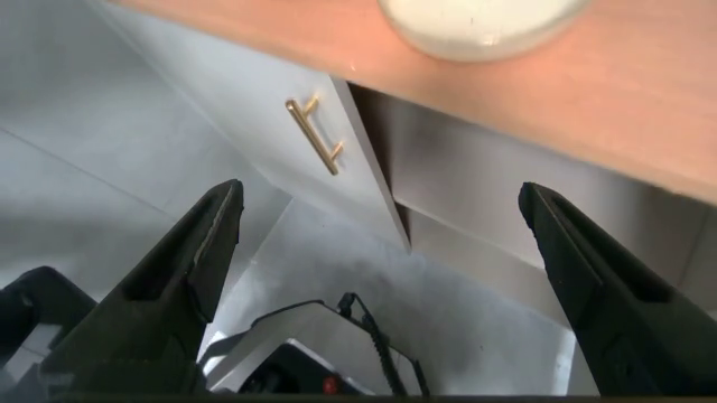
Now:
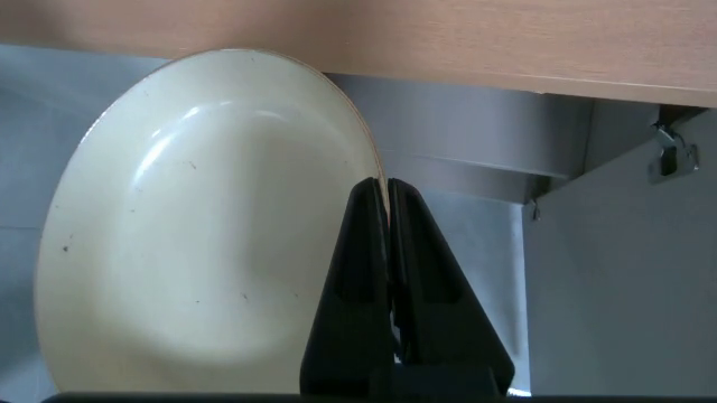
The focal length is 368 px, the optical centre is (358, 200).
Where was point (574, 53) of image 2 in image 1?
out of view
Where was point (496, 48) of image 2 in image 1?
[640, 133]
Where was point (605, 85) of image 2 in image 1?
out of view
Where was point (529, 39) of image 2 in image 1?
[678, 134]
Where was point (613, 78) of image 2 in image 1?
out of view
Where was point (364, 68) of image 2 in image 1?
[499, 115]
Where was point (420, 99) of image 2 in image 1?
[506, 188]
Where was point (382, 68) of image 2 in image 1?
[517, 120]
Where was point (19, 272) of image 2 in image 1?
[91, 217]
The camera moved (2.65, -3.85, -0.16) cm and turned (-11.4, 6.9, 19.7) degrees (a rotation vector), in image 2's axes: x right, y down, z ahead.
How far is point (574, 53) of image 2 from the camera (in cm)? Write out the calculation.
Same point in image 1: out of view, so can't triangulate
Depth ≈ 19.4 cm
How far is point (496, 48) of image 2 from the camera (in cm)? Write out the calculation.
Same point in image 1: (640, 133)
Lens distortion: small
With the camera's turn undone = (640, 133) rotated by (11.4, -6.9, -19.7) degrees = (545, -23)
Disparity in y = -23 - 48 = -71 px
Pixels from centre = -23 - 200 = -223 px
Depth = (focal length * move down - pixels from centre * move ahead) / disparity = (368 * (-3.85) - (-223) * (-0.16)) / (-71) = (-1416.8 - 35.68) / (-71) = -1452.48 / (-71) = 20.5 cm
